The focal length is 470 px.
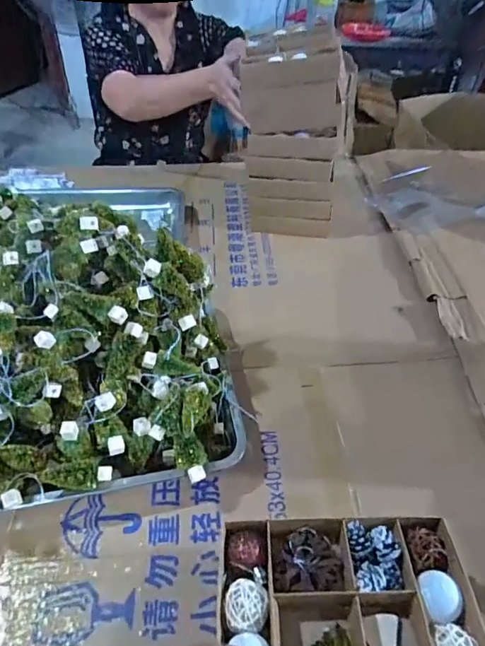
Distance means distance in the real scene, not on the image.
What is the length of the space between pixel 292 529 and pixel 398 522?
0.097m

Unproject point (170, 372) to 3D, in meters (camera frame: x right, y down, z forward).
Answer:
(-0.091, 0.062, 0.588)

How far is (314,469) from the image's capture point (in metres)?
0.602

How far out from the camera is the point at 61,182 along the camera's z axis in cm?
109.1

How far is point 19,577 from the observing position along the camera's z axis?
20.14 inches

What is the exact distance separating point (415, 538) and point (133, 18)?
1.226m

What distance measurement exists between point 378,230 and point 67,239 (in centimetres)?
68.7

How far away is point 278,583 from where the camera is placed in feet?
1.369

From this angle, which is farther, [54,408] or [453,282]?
[453,282]

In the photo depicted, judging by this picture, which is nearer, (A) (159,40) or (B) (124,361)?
(B) (124,361)

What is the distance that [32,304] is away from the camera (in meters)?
0.592

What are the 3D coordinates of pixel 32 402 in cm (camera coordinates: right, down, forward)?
(-23.4, 8.9, 52.3)

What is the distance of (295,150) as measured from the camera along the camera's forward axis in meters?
0.881

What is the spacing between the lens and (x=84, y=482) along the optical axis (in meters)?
0.511

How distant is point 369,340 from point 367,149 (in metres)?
1.396

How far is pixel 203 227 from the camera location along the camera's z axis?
1.008 m

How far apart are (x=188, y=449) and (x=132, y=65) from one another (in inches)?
38.46

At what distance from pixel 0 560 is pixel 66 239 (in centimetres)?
37.4

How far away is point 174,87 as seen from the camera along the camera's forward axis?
1.026 metres

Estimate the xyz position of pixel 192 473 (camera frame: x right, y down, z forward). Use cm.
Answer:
(-5.6, 17.1, 53.1)

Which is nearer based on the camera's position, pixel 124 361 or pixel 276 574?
pixel 276 574

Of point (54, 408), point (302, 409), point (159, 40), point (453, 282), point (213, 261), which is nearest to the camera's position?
point (54, 408)

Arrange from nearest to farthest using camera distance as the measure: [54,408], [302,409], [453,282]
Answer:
[54,408] → [302,409] → [453,282]
